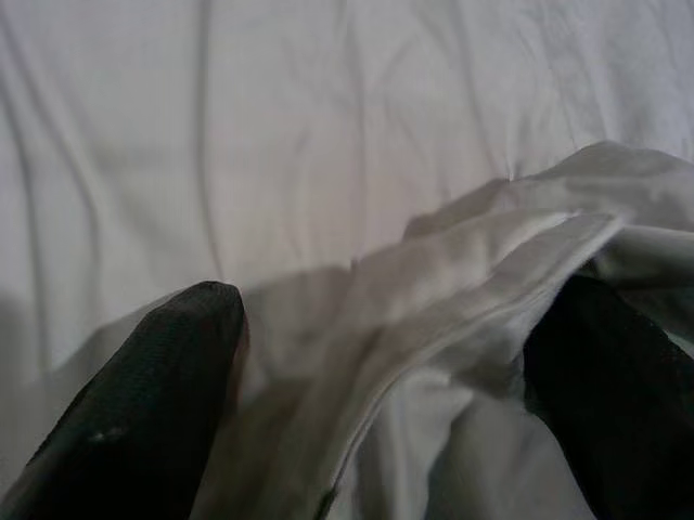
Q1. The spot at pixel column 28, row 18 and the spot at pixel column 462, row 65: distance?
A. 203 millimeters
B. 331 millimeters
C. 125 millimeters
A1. C. 125 millimeters

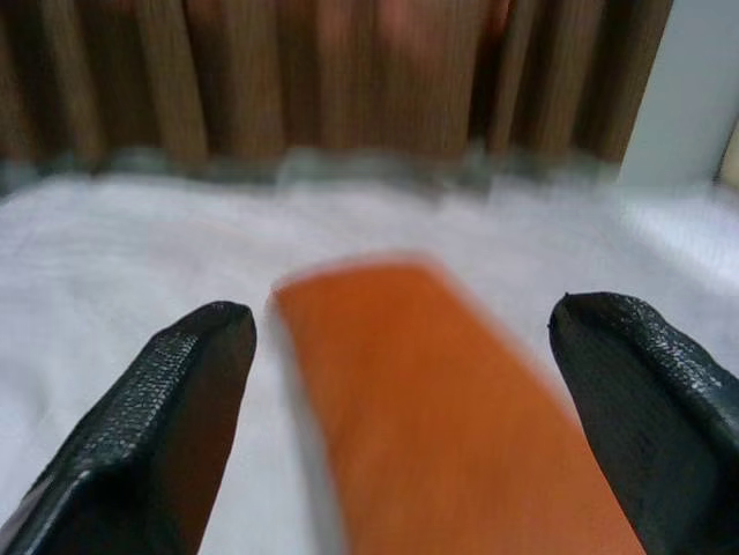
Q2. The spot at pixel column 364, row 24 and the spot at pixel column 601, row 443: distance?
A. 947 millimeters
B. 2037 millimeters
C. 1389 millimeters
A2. A. 947 millimeters

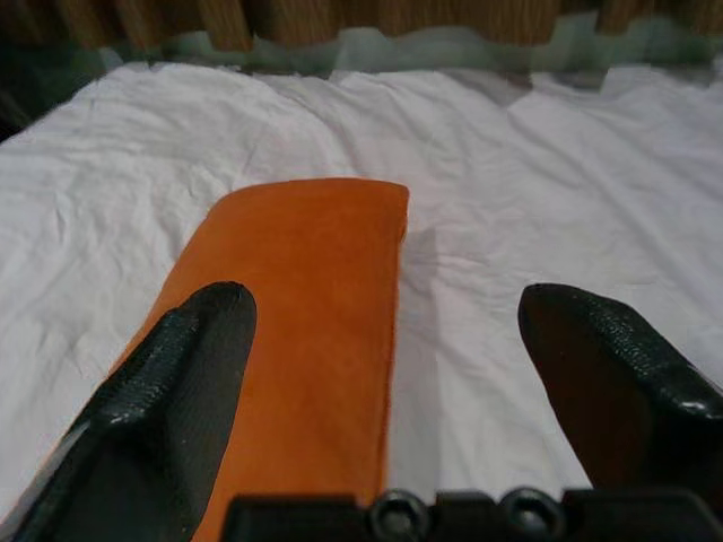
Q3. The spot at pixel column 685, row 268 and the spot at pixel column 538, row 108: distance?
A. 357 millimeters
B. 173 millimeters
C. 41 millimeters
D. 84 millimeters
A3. A. 357 millimeters

